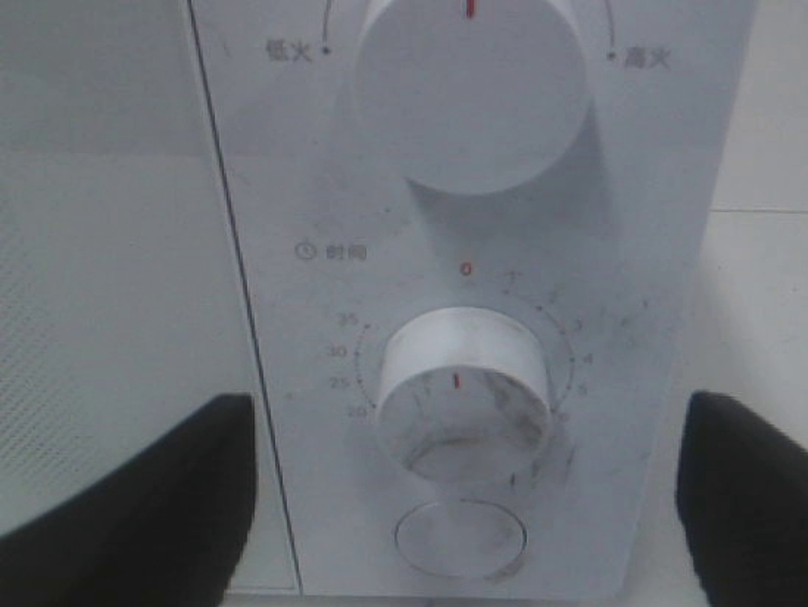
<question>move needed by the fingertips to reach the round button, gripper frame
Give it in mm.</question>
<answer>2 left, 71 down, 59 forward</answer>
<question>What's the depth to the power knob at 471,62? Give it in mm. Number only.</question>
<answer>109</answer>
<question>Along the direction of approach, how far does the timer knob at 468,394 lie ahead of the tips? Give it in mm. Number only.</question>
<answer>26</answer>
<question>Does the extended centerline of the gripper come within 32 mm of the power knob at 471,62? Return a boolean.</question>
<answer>False</answer>
